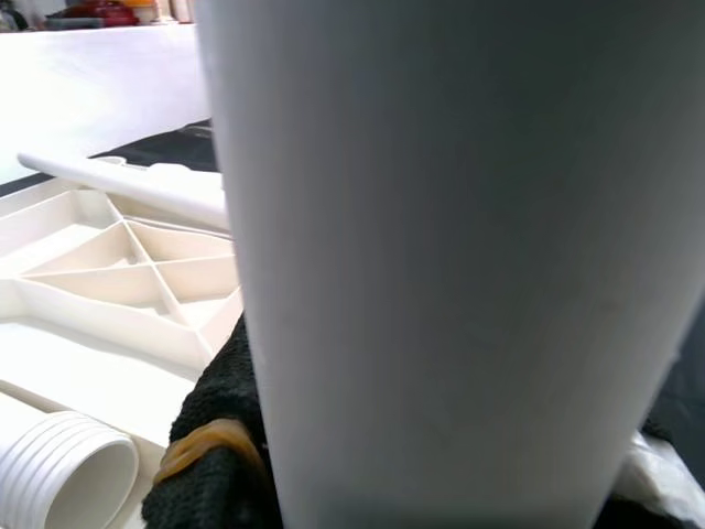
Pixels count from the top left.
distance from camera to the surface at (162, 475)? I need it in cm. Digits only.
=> 6.1
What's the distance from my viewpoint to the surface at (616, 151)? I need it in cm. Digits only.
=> 4.2
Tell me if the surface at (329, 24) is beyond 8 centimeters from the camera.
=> no
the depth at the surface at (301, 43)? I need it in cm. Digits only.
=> 4.2
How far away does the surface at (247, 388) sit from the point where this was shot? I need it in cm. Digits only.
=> 7.0
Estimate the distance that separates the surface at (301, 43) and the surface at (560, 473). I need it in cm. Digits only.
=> 6.2
